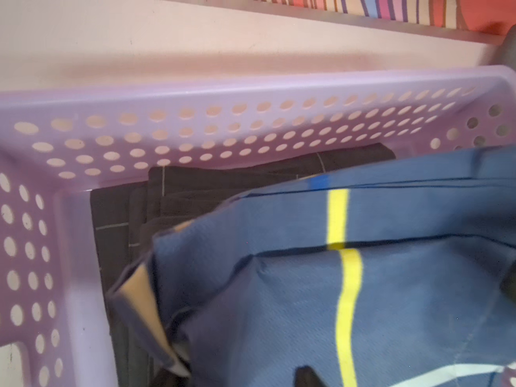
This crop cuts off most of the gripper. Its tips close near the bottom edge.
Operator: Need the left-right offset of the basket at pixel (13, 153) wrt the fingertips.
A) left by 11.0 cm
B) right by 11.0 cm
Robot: A
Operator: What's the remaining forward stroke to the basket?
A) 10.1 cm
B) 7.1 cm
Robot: B
